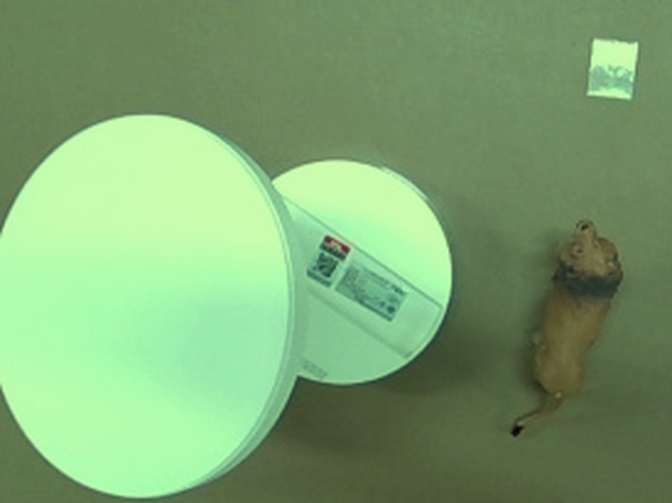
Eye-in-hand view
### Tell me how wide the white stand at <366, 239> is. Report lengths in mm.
101

